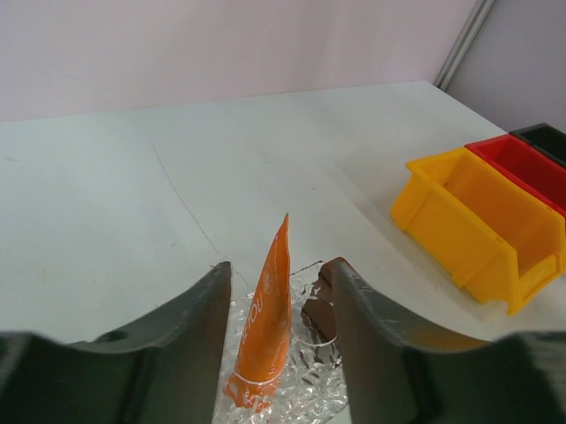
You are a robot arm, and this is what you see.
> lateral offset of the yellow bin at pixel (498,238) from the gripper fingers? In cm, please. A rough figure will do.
Right: 20 cm.
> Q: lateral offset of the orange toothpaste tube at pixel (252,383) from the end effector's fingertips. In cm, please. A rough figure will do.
Left: 2 cm.
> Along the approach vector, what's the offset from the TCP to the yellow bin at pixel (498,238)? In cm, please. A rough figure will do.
~11 cm.
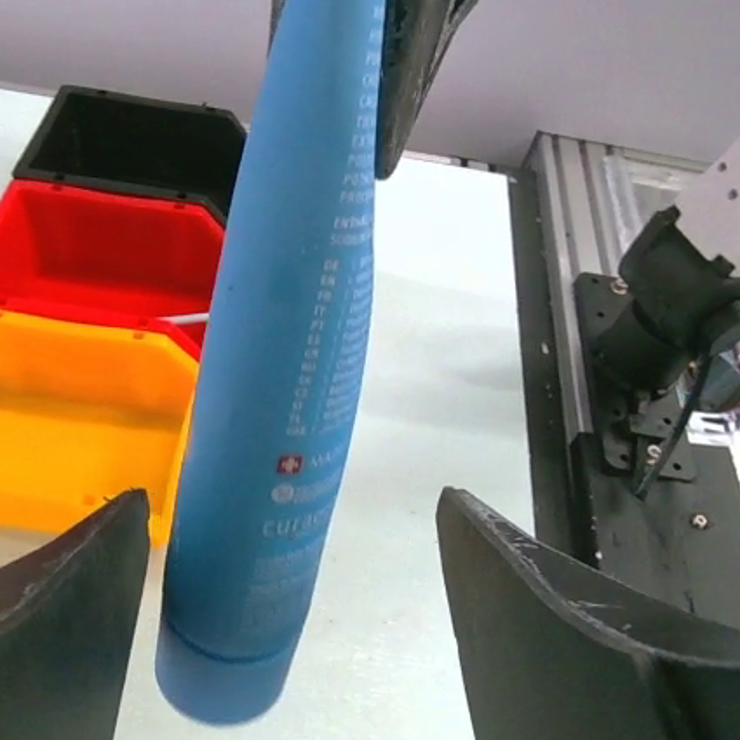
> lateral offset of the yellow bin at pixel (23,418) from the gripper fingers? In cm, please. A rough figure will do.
Left: 19 cm.
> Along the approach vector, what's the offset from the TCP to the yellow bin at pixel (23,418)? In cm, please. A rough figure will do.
~21 cm.
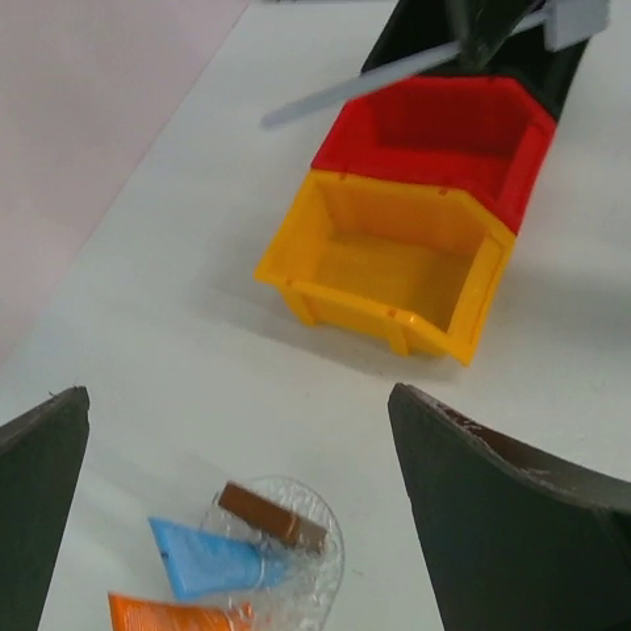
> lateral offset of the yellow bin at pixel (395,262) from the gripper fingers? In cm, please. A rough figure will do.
Right: 14 cm.
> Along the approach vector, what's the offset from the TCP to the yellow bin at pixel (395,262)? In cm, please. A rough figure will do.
~26 cm.
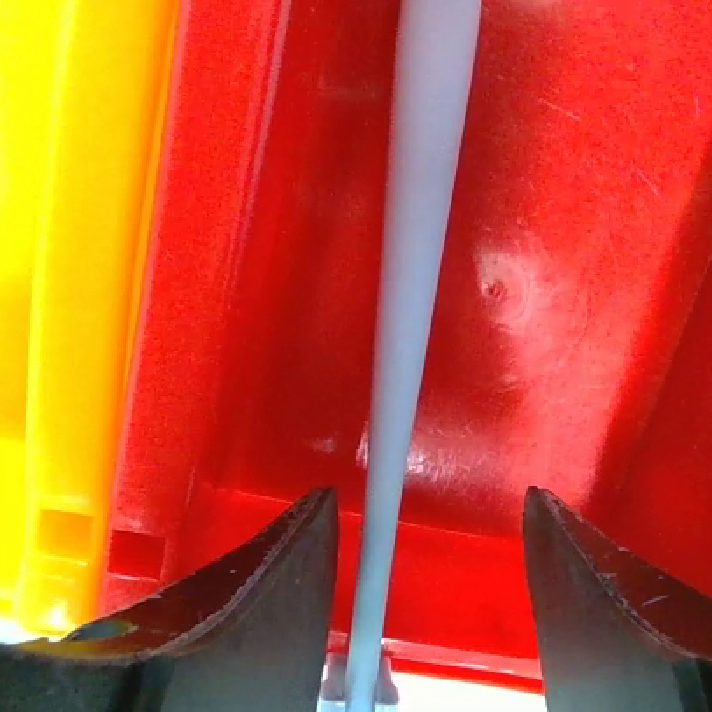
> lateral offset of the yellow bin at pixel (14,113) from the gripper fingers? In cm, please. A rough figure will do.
Left: 8 cm.
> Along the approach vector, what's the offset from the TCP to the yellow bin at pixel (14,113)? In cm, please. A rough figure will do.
~5 cm.
